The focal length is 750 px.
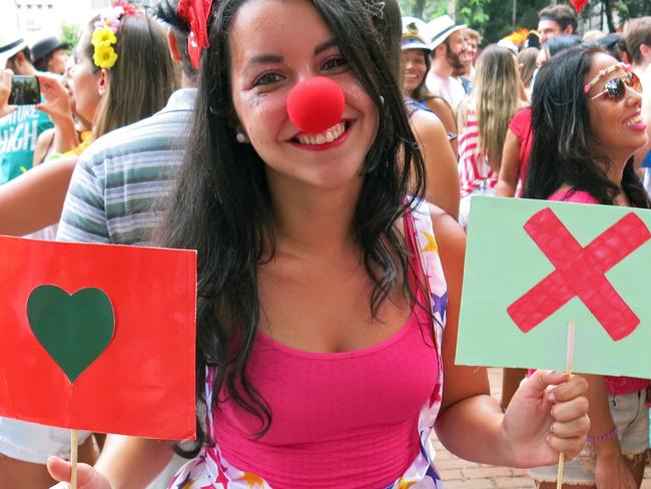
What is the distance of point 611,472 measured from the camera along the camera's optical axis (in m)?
2.03

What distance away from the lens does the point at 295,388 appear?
54.3 inches

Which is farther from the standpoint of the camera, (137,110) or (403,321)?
(137,110)

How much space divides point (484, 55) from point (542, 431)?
4116 mm

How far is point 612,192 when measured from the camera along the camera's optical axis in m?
2.34

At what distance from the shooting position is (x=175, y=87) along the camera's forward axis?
2.71 metres

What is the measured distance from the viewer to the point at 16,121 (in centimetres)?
418

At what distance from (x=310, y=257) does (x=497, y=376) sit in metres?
3.83

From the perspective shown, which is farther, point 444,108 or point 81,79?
point 444,108

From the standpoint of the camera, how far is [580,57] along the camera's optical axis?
2545 millimetres

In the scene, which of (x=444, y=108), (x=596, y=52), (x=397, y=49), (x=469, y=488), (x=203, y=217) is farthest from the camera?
(x=444, y=108)

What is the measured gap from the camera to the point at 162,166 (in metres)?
1.98

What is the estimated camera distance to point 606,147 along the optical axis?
240 centimetres

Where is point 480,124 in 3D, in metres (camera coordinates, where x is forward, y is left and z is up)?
(4.91, -1.01, 0.78)

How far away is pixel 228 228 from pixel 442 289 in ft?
1.47

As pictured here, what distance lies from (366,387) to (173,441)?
0.44m

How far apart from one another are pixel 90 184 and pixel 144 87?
2.56ft

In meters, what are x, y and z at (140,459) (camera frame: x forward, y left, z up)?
(1.51, 0.37, -0.43)

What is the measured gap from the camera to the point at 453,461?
13.2 ft

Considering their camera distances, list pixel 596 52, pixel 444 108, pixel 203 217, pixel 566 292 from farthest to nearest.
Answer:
pixel 444 108 → pixel 596 52 → pixel 203 217 → pixel 566 292

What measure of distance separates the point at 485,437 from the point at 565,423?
22 centimetres

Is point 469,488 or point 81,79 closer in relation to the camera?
point 81,79

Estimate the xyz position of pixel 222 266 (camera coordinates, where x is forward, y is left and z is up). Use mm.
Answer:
(1471, 201, -42)
